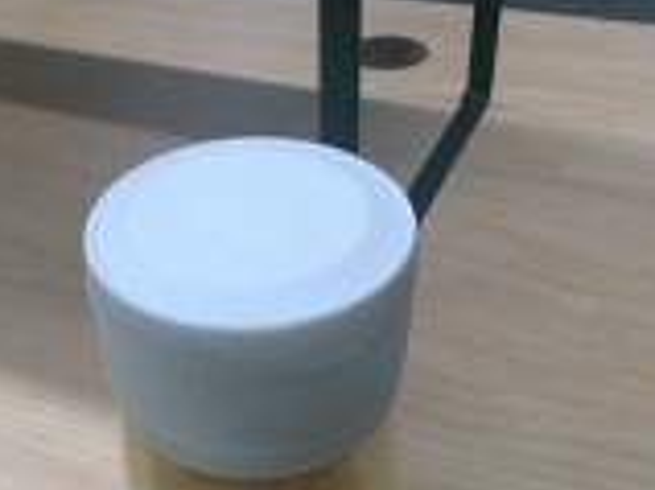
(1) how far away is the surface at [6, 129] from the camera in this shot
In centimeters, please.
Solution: 54.3
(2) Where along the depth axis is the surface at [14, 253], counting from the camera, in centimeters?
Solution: 43.4
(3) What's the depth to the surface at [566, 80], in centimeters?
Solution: 58.0
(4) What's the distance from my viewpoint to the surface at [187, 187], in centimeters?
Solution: 17.0
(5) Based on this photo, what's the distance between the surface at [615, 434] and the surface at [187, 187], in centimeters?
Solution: 22.6
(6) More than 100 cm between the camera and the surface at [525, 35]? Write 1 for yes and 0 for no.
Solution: 0
